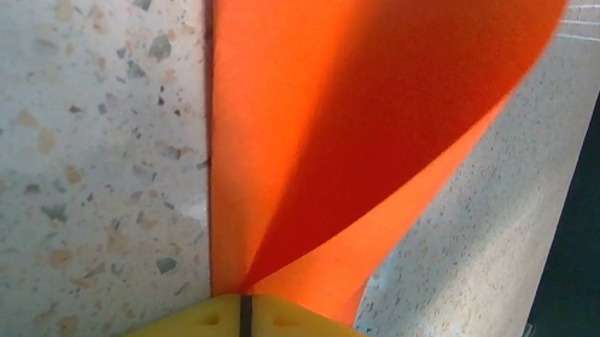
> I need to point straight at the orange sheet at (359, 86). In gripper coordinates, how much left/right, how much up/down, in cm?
It's 2.2 centimetres to the right and 4.1 centimetres up.
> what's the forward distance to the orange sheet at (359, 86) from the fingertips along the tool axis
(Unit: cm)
2.1 centimetres along the approach axis.
